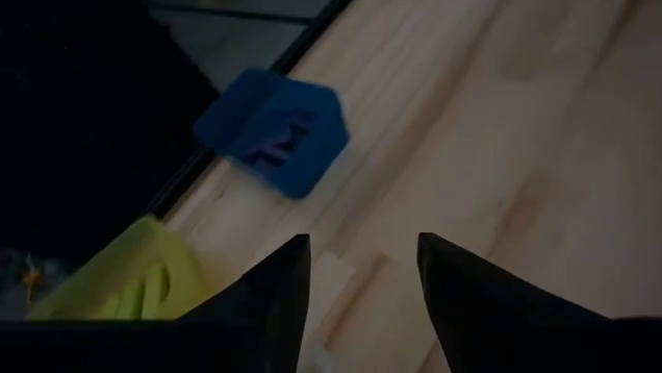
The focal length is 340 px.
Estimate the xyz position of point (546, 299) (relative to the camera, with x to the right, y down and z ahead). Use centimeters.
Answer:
(4.1, 2.2, 6.3)

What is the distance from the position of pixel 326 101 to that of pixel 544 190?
0.244 meters

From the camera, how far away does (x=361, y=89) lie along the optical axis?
460mm

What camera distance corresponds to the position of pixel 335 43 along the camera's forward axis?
54.3 cm

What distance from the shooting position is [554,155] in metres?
0.310

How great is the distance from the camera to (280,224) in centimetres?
39.3

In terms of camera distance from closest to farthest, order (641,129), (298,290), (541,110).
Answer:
(298,290) → (641,129) → (541,110)

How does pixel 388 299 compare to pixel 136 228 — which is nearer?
pixel 388 299

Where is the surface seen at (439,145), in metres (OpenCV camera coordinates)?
(0.118, -0.044, 0.364)

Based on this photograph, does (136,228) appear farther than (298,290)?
Yes

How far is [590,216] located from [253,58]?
238.8cm

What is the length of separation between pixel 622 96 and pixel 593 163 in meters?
0.080

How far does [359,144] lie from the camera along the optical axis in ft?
1.347

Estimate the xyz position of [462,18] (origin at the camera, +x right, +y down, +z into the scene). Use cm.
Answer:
(18.0, -23.0, 45.7)

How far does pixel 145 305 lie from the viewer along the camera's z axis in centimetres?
36.1

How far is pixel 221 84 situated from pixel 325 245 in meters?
2.238

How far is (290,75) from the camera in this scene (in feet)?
1.784

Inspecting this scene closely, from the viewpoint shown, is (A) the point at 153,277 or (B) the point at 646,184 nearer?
(B) the point at 646,184

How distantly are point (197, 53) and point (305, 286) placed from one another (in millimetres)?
3044

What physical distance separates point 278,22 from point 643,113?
254.6 cm

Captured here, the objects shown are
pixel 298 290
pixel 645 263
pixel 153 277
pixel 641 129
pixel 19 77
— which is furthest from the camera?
pixel 19 77

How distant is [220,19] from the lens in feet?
9.530

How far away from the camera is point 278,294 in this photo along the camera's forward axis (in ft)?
0.220
